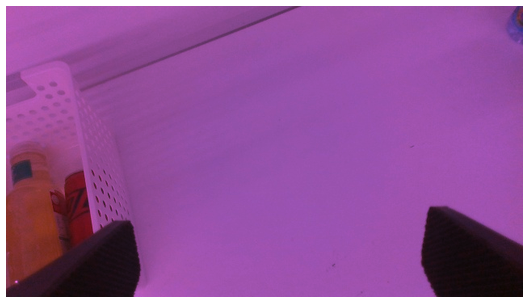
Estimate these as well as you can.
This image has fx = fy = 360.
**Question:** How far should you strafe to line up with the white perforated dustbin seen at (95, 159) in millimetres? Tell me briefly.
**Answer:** Approximately 191 millimetres left.

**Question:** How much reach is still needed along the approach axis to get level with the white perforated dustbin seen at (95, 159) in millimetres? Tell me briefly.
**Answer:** About 278 millimetres.

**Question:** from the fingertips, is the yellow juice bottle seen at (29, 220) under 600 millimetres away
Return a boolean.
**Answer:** True

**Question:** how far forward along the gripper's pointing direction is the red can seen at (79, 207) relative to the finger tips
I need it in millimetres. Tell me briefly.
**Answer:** About 265 millimetres.

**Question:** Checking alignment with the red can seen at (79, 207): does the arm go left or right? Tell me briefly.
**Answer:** Left for the red can seen at (79, 207).

